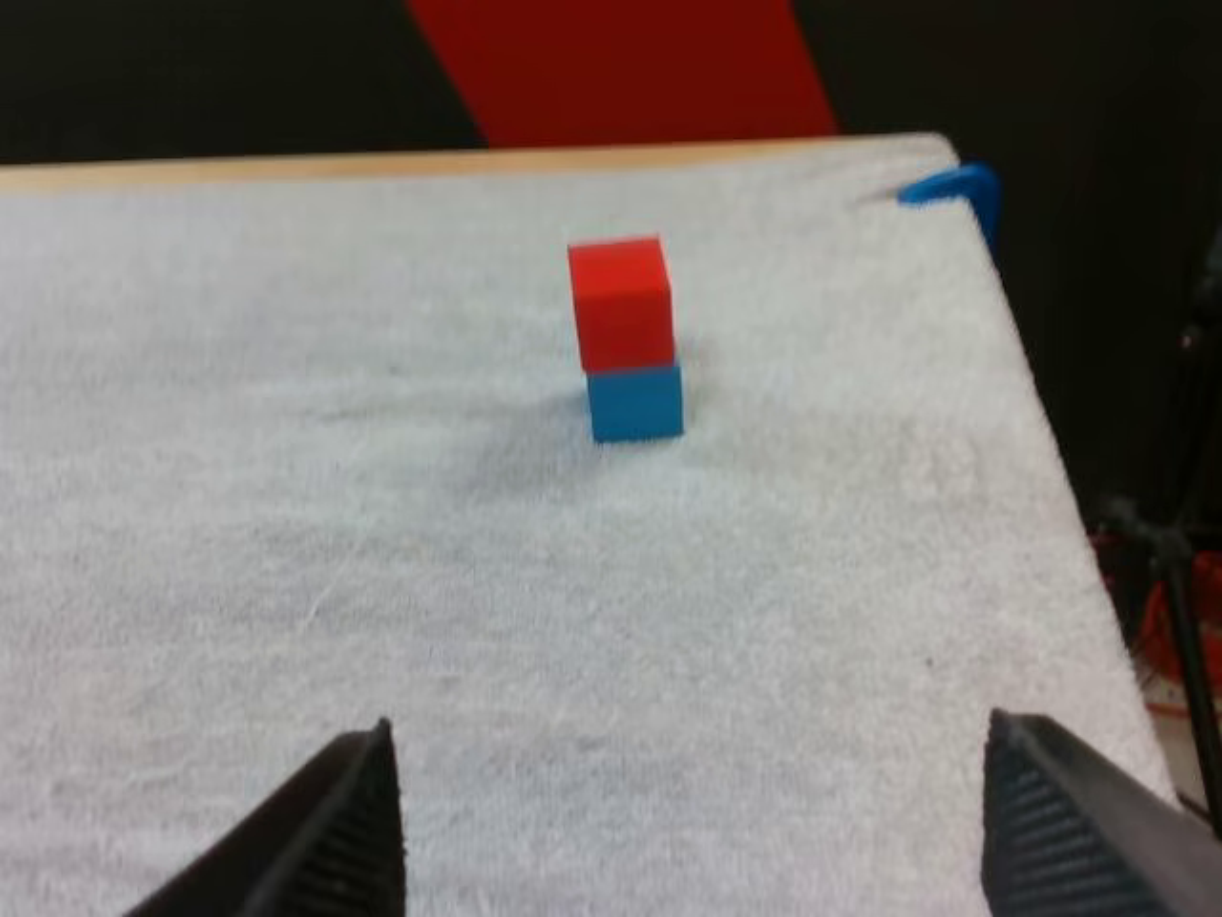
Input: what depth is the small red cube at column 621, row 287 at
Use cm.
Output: 45.8
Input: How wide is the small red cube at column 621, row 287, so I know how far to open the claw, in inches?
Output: 1.5
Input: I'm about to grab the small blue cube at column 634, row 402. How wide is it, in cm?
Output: 3.8
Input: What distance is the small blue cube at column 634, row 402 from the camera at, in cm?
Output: 49.4
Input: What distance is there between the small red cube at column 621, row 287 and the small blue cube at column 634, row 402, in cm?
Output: 5.6
